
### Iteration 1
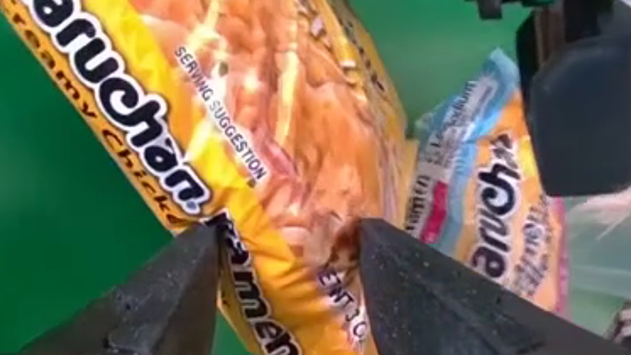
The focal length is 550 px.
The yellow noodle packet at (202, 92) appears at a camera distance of 3.8 inches.
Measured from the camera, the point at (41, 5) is 3.4 inches away.

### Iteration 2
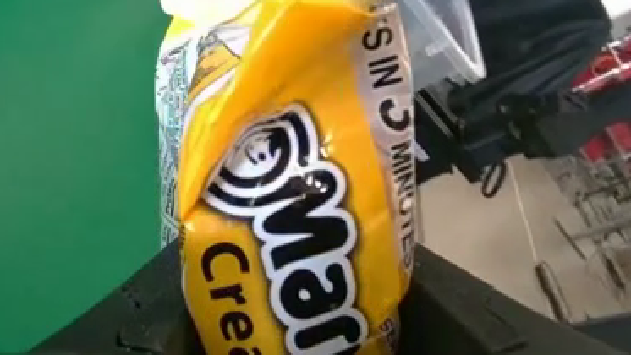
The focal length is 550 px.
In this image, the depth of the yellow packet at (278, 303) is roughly 2.8 inches.
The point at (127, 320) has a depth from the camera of 2.5 inches.
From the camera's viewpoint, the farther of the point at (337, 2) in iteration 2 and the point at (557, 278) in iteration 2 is the point at (557, 278) in iteration 2.
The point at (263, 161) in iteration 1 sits 4.0 inches from the camera.
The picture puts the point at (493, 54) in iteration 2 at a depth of 65.4 inches.
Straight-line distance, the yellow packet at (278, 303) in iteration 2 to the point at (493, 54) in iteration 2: 67.5 inches.
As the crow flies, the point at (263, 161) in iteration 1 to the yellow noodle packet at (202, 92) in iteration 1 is 0.7 inches.
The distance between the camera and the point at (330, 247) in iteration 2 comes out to 2.8 inches.
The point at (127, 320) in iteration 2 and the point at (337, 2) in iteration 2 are 1.9 inches apart.
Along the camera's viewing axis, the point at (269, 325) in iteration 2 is 2.8 inches out.
